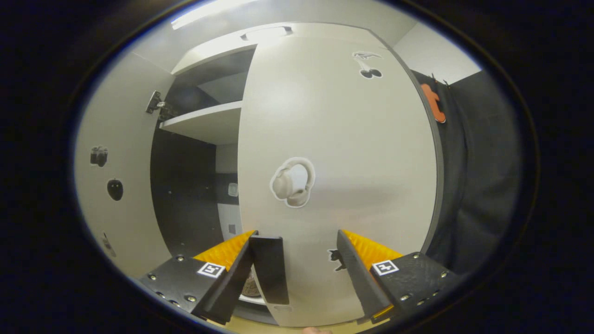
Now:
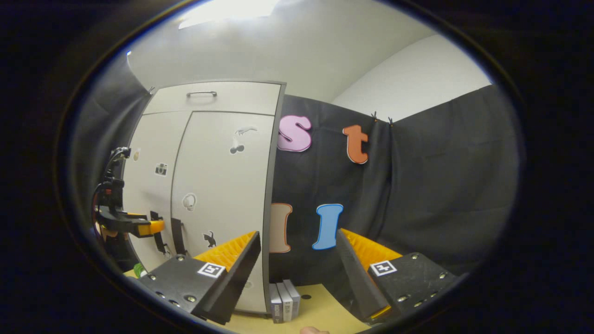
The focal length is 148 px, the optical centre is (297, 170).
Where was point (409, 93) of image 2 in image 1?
out of view
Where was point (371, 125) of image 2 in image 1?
[435, 86]
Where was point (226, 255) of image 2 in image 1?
on the gripper
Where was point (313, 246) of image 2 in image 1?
hidden
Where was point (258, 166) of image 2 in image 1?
[411, 101]
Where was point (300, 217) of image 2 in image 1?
hidden
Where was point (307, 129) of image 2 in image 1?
hidden
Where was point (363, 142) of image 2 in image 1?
[436, 100]
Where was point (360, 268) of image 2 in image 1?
on the gripper
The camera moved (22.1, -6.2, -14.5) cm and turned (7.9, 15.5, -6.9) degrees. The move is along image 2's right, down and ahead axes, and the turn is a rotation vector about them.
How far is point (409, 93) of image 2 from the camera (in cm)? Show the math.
Match in image 1: out of view, so can't triangulate
Depth ~ 78.2 cm
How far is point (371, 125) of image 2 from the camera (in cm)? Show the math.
Match in image 1: (435, 86)
Lens distortion: too large to triangulate
Depth ~ 84.5 cm
